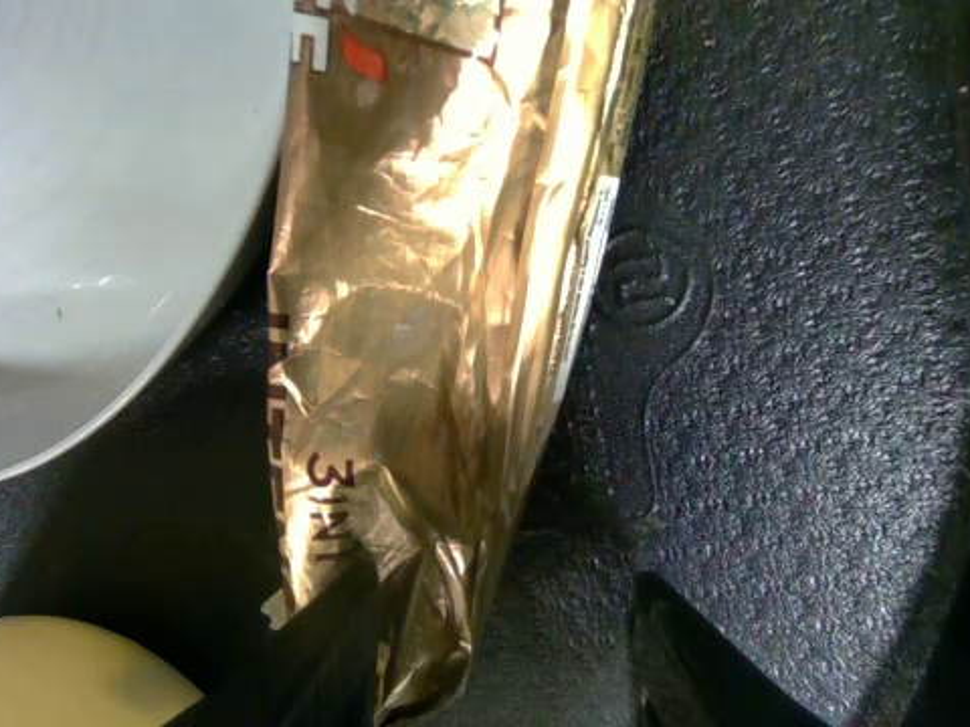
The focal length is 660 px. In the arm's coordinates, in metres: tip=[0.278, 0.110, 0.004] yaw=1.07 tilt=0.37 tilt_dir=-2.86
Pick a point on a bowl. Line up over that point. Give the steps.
Bowl: pixel (69, 120)
Where the gripper would land: (495, 601)
Offset right in the image: about -0.081 m
Offset up in the image: about 0.072 m
Image right, in the arm's axes = (cos(yaw), sin(yaw)) = (cos(1.07), sin(1.07)) = (0.480, 0.877)
Image up, in the arm's axes = (-sin(yaw), cos(yaw)) = (-0.877, 0.480)
Move = offset right * image right + offset up * image up = -0.081 * (0.480, 0.877) + 0.072 * (-0.877, 0.480) = (-0.102, -0.036) m
Goal = tip + move = (0.278, 0.110) + (-0.102, -0.036) = (0.176, 0.074) m
Length of the move = sqrt((-0.102)^2 + (-0.036)^2) = 0.108 m
Already lined up (within 0.02 m)? 0.108 >= 0.02, so no
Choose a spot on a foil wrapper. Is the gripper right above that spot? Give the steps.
Foil wrapper: pixel (459, 97)
Where the gripper would land: (495, 601)
Offset right in the image: about -0.003 m
Offset up in the image: about 0.069 m
Image right, in the arm's axes = (cos(yaw), sin(yaw)) = (cos(1.07), sin(1.07)) = (0.480, 0.877)
Image up, in the arm's axes = (-sin(yaw), cos(yaw)) = (-0.877, 0.480)
Move = offset right * image right + offset up * image up = -0.003 * (0.480, 0.877) + 0.069 * (-0.877, 0.480) = (-0.062, 0.030) m
Goal = tip + move = (0.278, 0.110) + (-0.062, 0.030) = (0.216, 0.140) m
Length of the move = sqrt((-0.062)^2 + 0.030^2) = 0.069 m
Lined up (within 0.02 m)? 0.069 >= 0.02, so no
